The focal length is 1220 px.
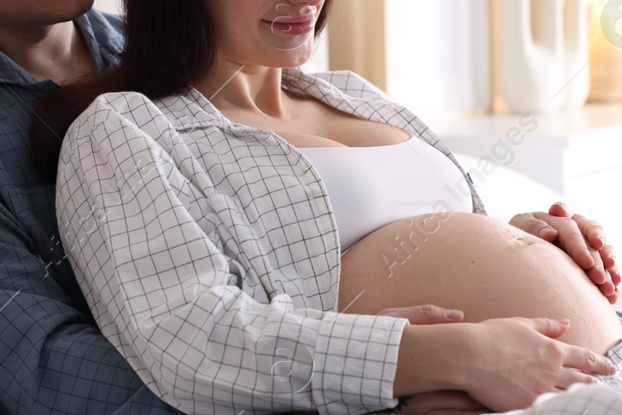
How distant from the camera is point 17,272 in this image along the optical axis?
50.9 inches

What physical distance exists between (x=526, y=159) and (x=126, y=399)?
1.35m

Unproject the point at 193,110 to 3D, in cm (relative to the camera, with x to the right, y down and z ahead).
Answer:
(-13, -11, 141)

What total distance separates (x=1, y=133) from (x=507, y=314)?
23.4 inches

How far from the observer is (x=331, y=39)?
2.66m

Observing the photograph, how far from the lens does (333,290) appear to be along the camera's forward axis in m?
1.32

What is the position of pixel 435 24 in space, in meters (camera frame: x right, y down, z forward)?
(0.28, -0.41, 2.74)

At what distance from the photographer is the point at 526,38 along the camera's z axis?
108 inches

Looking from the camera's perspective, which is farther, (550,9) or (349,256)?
(550,9)

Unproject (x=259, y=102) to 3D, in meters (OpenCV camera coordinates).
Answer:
(-0.06, -0.13, 1.53)

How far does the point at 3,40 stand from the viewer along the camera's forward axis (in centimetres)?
152

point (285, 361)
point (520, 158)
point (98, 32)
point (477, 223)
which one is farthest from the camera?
point (520, 158)

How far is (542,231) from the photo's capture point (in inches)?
57.4

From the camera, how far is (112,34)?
66.7 inches

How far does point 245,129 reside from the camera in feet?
4.57

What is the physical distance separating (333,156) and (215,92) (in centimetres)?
18

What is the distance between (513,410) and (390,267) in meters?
0.24

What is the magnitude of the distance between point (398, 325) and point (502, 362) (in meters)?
0.11

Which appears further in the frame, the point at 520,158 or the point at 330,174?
the point at 520,158

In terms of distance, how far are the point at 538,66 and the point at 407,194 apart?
1.41 m

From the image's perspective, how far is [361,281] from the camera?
4.41 feet

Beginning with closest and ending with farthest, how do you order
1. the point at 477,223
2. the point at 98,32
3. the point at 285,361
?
the point at 285,361 → the point at 477,223 → the point at 98,32
